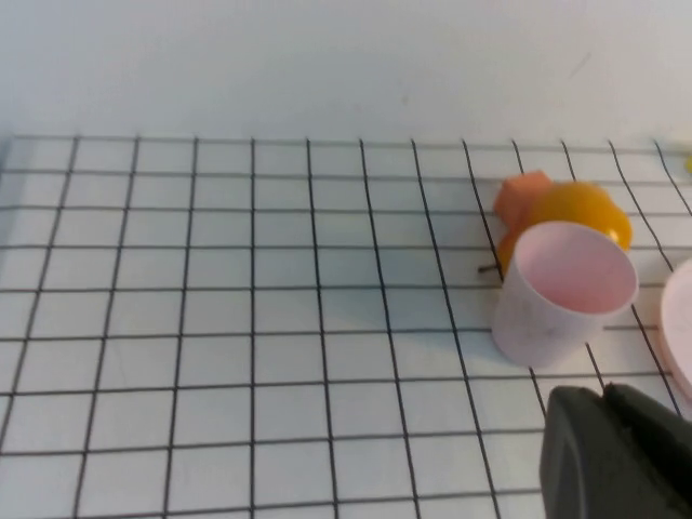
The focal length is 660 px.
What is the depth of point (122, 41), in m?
0.513
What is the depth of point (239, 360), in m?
0.456
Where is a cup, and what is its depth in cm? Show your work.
Position in the image: (570, 280)
Endpoints: (544, 365), (590, 228)
Size in the image = √((590 − 544)² + (365 − 228)²) = 145 px
Real size ≈ 10.2 cm
Depth = focal length × real size / size in the image = 660 × 10.2 / 145 = 46.4 cm
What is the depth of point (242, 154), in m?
0.592
